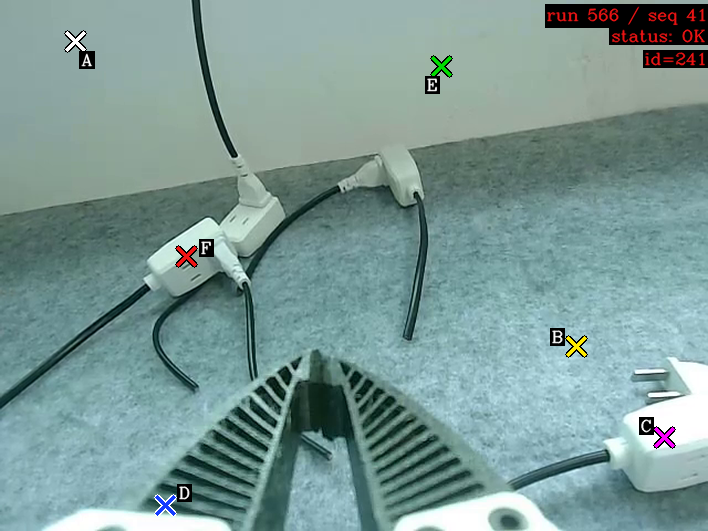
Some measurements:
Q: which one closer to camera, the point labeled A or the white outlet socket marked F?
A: the white outlet socket marked F
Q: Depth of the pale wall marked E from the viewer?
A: 403 millimetres
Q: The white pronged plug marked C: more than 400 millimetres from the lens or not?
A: no
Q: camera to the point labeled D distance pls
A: 82 millimetres
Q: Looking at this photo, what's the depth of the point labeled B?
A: 248 millimetres
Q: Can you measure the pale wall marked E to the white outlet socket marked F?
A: 250 millimetres
